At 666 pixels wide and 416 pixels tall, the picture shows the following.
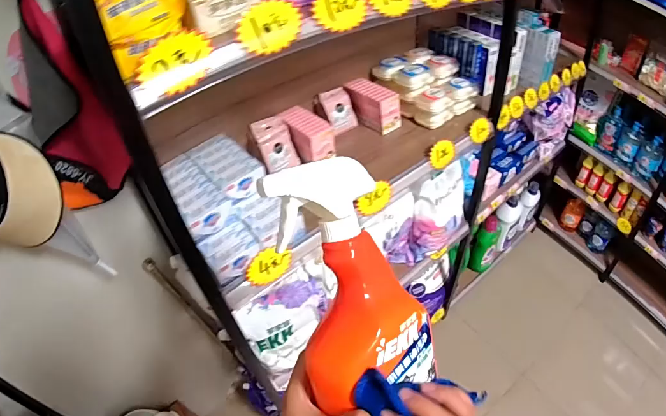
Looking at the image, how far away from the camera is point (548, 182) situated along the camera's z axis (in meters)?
2.02

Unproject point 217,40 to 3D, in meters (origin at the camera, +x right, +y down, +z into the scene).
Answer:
(-0.156, -0.237, 0.492)

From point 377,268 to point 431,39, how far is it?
1.08 metres

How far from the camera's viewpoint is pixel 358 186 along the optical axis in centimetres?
31.5

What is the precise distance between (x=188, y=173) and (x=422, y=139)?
610mm

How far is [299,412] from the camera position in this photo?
30.8 cm

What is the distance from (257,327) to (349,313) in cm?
62.9

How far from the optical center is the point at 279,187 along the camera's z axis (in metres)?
0.28

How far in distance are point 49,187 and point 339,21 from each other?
1.729 ft

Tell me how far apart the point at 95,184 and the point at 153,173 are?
1.222ft

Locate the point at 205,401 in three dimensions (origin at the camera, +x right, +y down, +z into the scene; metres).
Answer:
(-0.569, 0.838, 1.499)

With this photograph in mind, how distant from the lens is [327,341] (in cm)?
30.8

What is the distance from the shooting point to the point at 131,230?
906 mm

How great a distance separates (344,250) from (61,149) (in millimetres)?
663

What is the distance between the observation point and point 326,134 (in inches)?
35.36

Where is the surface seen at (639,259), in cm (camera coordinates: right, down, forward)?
(200.4, 24.7, 195.4)

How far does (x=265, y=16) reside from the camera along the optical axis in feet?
1.54

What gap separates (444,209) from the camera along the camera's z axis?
1.17m
